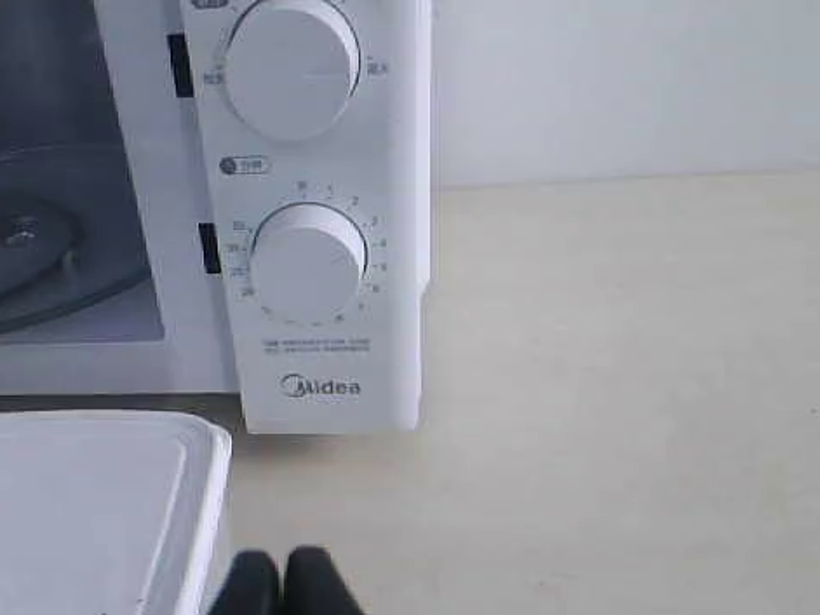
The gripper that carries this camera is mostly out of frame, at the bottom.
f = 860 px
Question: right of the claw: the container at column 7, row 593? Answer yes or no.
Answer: No.

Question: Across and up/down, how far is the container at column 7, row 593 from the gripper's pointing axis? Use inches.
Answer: Left 3.4 in, then down 3.5 in.

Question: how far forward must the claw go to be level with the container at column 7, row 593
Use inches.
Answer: 5.4 in.

